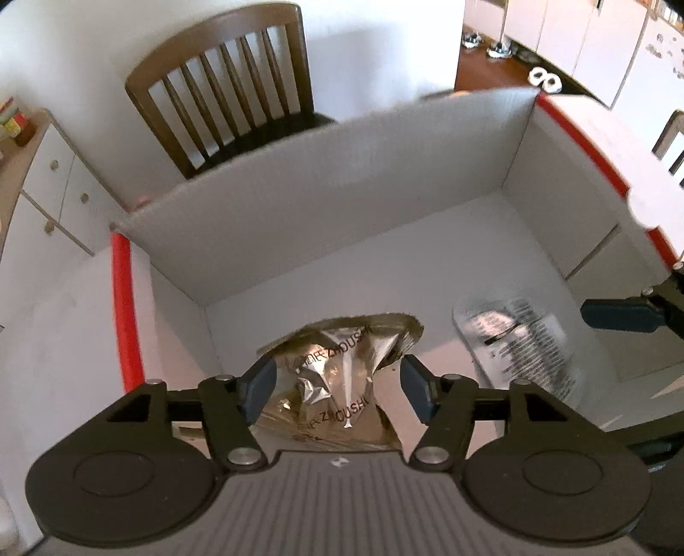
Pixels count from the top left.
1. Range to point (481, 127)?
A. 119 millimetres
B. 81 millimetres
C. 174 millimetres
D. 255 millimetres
C
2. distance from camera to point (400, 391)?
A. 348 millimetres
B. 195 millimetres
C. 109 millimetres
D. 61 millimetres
B
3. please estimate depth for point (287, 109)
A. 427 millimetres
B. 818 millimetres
B
